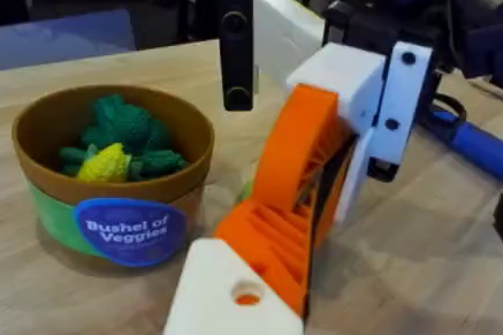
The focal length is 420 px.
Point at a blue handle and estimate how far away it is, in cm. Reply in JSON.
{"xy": [485, 150], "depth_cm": 57.7}
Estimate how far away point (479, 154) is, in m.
0.584
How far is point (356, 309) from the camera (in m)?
0.354
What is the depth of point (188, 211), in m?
0.320
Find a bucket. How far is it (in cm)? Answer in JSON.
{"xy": [122, 222], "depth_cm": 28.3}
